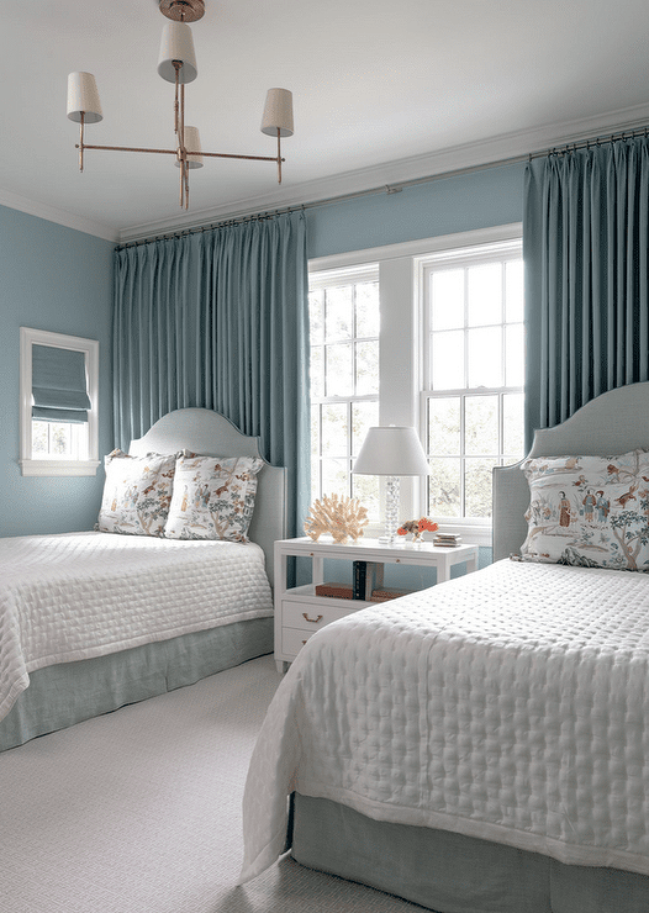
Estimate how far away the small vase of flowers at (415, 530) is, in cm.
357.6
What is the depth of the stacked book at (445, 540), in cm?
348.4
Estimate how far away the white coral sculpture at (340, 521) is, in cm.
372.3
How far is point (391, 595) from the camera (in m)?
3.527
